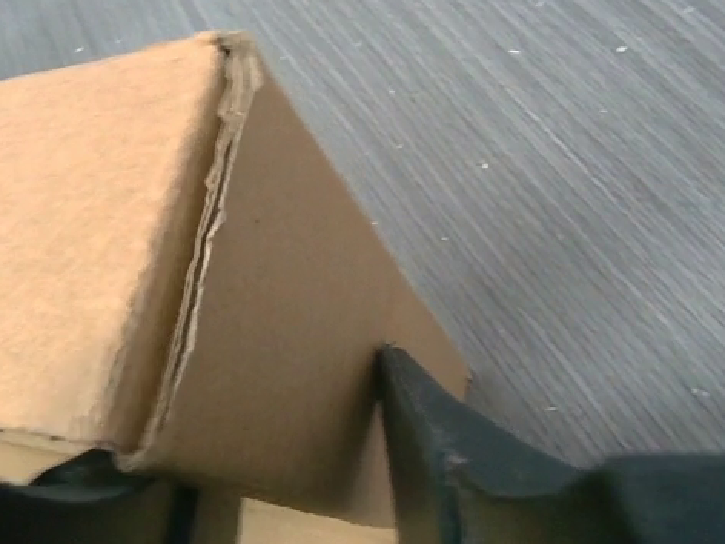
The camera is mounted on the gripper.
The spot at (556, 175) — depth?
24.7 cm.
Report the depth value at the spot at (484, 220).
25.3 cm.
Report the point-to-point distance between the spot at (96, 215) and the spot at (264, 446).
4.3 cm.
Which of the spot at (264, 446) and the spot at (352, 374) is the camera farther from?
The spot at (352, 374).
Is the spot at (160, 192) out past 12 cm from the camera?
No.
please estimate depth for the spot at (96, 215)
8.0 cm.
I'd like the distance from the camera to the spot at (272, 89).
8.8 cm.
